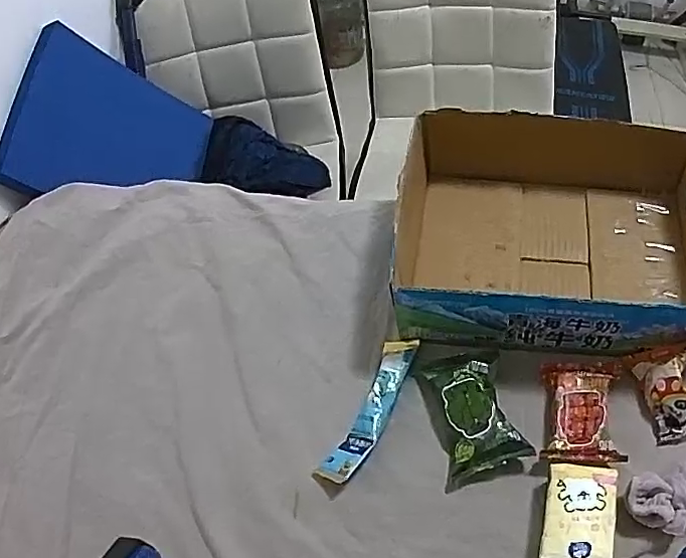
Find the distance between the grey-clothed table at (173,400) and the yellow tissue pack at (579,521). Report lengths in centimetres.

41.7 centimeters

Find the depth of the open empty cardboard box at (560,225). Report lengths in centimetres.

67.9 centimeters

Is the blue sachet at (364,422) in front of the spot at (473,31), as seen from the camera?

Yes

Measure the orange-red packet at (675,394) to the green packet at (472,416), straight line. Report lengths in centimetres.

19.4 centimeters

